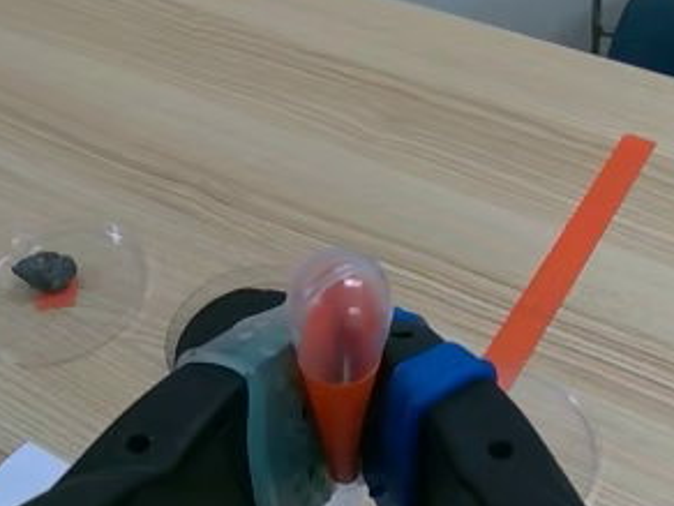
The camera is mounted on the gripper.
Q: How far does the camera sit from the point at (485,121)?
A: 545 millimeters
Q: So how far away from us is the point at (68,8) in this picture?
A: 670 millimeters
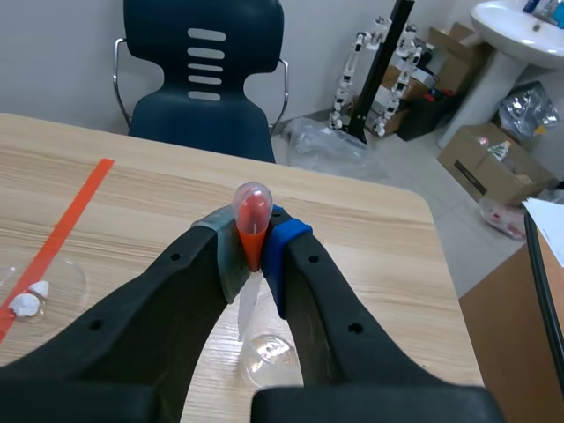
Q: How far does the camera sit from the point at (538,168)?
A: 1813 millimeters
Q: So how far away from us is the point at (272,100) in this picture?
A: 1695 millimeters
